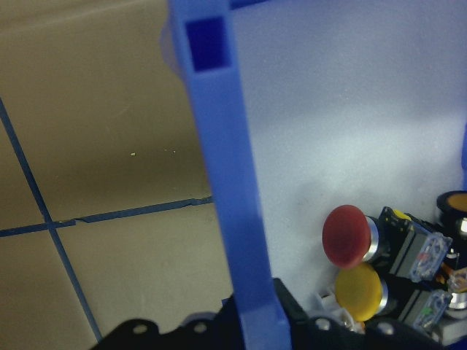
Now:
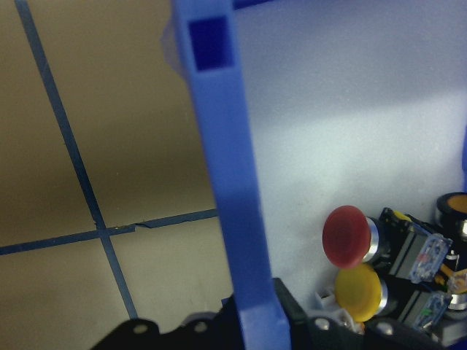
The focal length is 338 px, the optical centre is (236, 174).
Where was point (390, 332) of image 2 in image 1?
on the gripper
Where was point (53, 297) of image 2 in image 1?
[15, 277]
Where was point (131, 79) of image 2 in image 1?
[61, 98]
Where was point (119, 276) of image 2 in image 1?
[66, 263]
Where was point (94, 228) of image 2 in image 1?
[41, 221]
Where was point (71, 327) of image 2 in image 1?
[31, 304]
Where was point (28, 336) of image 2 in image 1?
out of view
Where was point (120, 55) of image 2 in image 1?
[50, 79]
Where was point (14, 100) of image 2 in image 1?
out of view
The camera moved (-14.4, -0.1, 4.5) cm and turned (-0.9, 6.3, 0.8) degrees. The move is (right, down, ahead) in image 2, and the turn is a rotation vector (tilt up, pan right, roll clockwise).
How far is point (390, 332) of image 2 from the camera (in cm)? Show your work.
In image 1: it moves with the camera, so can't triangulate
Depth: about 10.5 cm
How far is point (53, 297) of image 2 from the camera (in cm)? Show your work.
In image 1: (15, 277)
Lens distortion: small
Without the rotation = (15, 277) rotated by (0.9, -6.3, -0.8) degrees = (-39, 283)
Parallax in x = -39 - 53 = -92 px
Pixels from centre = -39 - 236 = -275 px
Depth = (focal length * move right - pixels from centre * move ahead) / parallax = (338 * (-14.4) - (-275) * 4.5) / (-92) = (-4867.2 - (-1237.5)) / (-92) = -3629.7 / (-92) = 39.5 cm
